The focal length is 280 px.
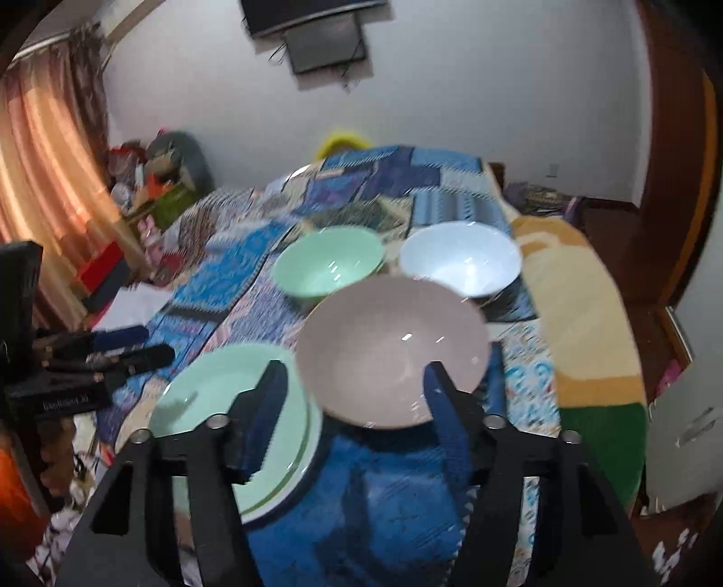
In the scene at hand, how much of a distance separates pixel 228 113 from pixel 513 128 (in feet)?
5.445

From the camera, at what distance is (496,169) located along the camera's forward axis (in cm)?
82.2

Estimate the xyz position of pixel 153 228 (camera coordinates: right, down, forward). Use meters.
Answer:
(-0.834, -0.299, 0.918)

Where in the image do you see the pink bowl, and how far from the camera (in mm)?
[392,347], 273 mm

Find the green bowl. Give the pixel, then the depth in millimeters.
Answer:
(329, 267), 406 millimeters

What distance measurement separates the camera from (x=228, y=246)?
668 millimetres

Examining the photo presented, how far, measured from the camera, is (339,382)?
23.8cm

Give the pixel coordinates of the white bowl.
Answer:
(460, 262)

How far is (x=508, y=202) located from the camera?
127.3 centimetres

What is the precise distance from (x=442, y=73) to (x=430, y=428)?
61.67 inches

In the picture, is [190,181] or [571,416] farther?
[190,181]

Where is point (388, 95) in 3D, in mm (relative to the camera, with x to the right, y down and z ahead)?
(183, -1076, 1170)

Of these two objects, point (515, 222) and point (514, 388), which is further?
point (515, 222)

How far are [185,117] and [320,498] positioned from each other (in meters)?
2.037

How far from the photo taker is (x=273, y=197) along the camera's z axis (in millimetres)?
838

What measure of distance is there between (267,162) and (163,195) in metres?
0.675

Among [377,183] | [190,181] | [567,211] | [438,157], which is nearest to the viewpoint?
[377,183]

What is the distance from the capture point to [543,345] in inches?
8.68

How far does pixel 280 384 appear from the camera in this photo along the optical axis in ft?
0.354

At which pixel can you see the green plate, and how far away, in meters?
[217,398], 0.261 meters

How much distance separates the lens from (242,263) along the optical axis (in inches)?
20.16
